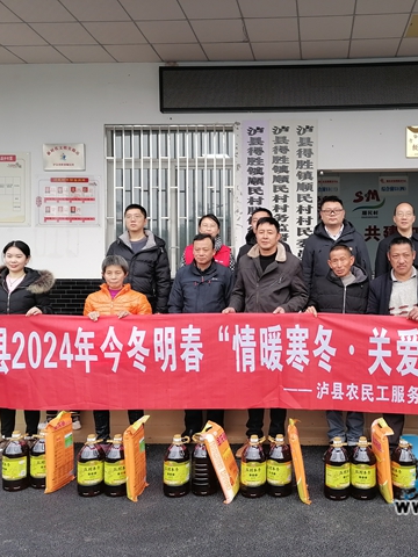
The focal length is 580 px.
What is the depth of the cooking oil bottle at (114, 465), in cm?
344.0
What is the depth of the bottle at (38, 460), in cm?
348.0
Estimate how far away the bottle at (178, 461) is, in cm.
343.0
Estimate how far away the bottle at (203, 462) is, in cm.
343.0
